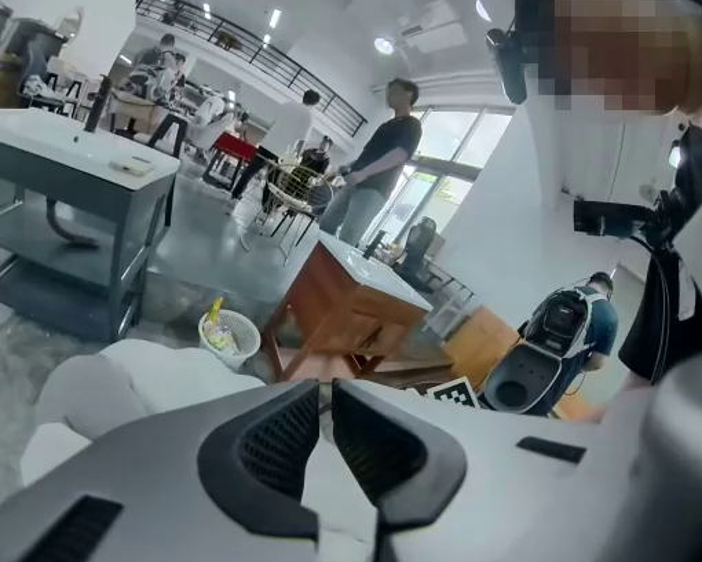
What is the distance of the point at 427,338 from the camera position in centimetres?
277.1

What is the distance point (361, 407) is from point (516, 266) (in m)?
3.30

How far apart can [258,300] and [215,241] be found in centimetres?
61.7

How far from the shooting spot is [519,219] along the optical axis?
2.54 meters

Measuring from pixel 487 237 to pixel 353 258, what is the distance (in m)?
2.84

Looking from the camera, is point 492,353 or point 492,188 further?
point 492,188

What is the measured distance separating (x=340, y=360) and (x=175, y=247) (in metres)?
1.25

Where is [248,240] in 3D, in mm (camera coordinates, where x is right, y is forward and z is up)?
(-878, 1642, 352)

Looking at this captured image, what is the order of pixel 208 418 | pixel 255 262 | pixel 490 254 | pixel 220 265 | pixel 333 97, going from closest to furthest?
pixel 208 418 < pixel 220 265 < pixel 255 262 < pixel 490 254 < pixel 333 97

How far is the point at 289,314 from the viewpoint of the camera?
3.868 feet

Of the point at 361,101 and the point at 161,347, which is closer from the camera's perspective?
the point at 161,347

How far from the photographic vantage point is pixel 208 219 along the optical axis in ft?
4.80

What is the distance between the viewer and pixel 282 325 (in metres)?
1.19

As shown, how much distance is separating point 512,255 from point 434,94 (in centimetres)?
447.3

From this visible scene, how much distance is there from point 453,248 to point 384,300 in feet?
9.26

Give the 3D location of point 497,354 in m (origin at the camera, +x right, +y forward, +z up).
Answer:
(1.892, 2.354, -0.938)

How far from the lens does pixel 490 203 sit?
9.457ft

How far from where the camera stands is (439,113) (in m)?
4.24

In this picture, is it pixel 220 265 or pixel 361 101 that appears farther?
pixel 361 101

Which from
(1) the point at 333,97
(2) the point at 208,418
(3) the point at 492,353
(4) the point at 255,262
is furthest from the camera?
(1) the point at 333,97

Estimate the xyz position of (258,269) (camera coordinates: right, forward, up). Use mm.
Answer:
(-634, 1337, 80)

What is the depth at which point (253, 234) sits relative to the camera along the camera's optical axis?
183.3 cm

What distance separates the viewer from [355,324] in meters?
0.89
